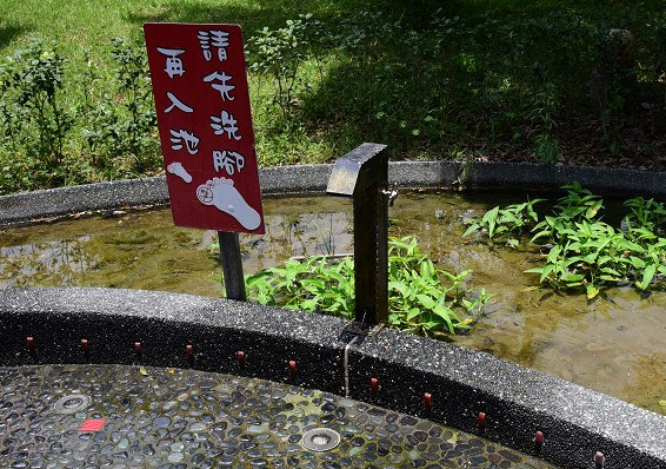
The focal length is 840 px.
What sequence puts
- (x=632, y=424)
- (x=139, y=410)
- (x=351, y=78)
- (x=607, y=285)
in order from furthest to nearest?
(x=351, y=78), (x=607, y=285), (x=139, y=410), (x=632, y=424)

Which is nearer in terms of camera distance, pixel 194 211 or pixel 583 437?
pixel 583 437

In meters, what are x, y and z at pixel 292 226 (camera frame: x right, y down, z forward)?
(-0.25, -0.05, 5.47)

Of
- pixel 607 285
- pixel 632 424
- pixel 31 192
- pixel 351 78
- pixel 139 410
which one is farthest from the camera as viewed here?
pixel 351 78

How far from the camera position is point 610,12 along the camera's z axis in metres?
9.73

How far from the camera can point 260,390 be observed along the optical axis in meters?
3.38

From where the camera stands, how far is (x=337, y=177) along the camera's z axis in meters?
3.01

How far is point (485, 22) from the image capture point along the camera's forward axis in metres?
7.75

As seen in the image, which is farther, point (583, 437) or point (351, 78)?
point (351, 78)

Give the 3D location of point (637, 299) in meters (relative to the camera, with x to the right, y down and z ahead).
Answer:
(1.60, 0.34, 4.26)

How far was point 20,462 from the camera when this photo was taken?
3.05m

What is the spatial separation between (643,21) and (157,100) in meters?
6.67

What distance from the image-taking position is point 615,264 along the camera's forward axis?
14.8 feet

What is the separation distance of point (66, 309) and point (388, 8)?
7.43m

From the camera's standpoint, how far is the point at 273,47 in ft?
21.2

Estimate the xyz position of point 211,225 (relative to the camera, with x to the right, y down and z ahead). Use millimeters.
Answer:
(-495, -35, 3550)

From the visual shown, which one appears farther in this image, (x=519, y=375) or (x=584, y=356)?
(x=584, y=356)

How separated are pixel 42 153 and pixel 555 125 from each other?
12.5 ft

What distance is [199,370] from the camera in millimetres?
3528

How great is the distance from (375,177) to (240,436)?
1.09 meters

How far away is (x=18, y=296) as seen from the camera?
3684 mm

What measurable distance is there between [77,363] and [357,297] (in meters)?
1.22

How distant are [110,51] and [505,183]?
4.66 m
